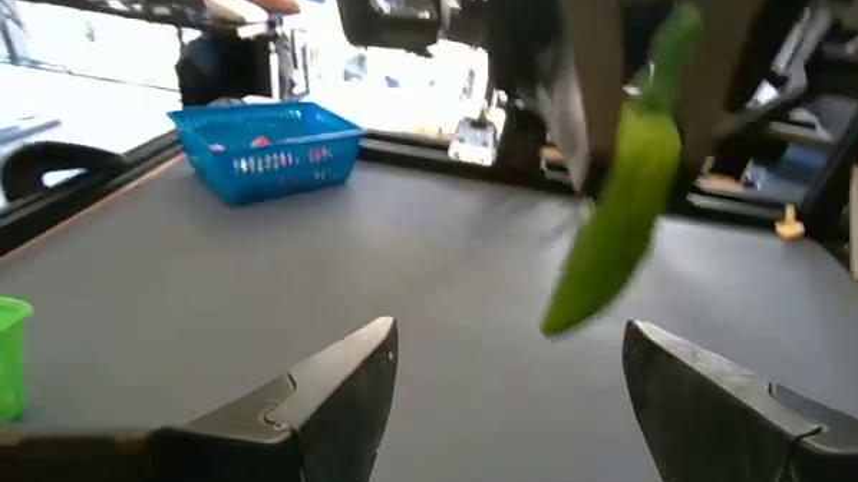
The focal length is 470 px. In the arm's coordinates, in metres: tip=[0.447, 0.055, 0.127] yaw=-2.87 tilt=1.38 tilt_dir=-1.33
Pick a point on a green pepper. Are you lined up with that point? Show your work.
Green pepper: at (621, 190)
Where the gripper would land if lowered vertically: below the picture
Offset right in the picture ≈ 0.011 m
Offset up in the picture ≈ -0.008 m, ignoring height (the point only appears above the landing spot because of the viewpoint)
Picture right, in the arm's axes = (cos(yaw), sin(yaw)) = (cos(-2.87), sin(-2.87)) = (-0.963, -0.268)
Picture up, in the arm's axes = (-sin(yaw), cos(yaw)) = (0.268, -0.963)
Move = offset right × picture right + offset up × picture up = 0.011 × (-0.963, -0.268) + (-0.008) × (0.268, -0.963) = (-0.013, 0.005) m
Target = tip + move = (0.447, 0.055) + (-0.013, 0.005) = (0.434, 0.060) m
Distance to move = √((-0.013)² + 0.005²) = 0.014 m
Lined up (within 0.02 m)? 0.014 < 0.02, so yes
